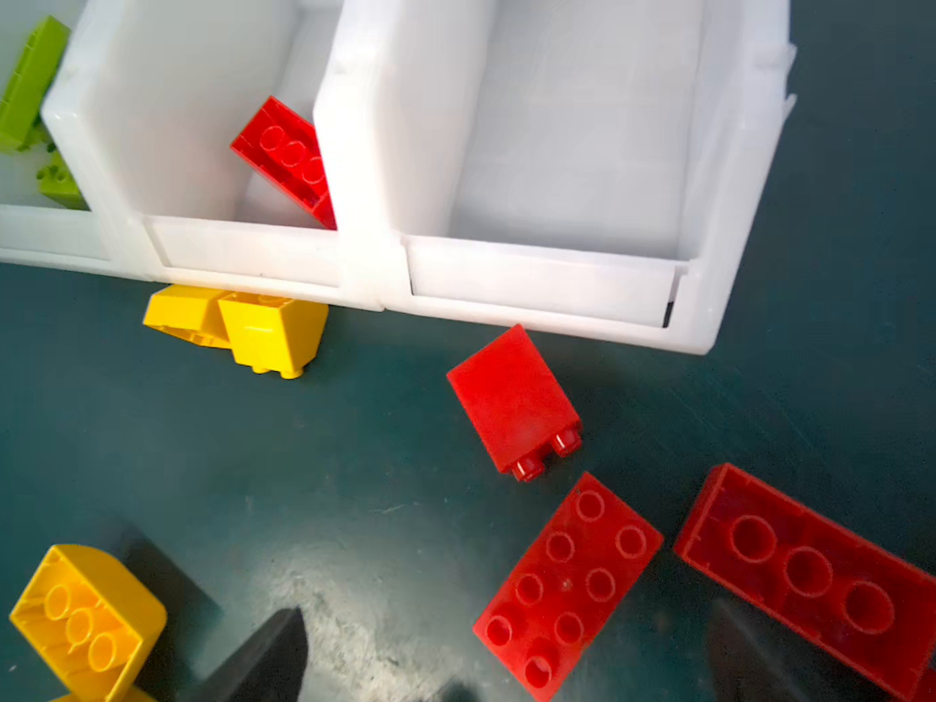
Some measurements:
1. To slide the red lego at [583, 564] horizontally in the image until it touches the yellow sloped lego at [90, 617], which way does the red lego at [583, 564] move, right or left?
left
2. Suppose the picture is spun 180°: on which side of the red lego at [583, 564] does the yellow sloped lego at [90, 617] land, right or left?
right
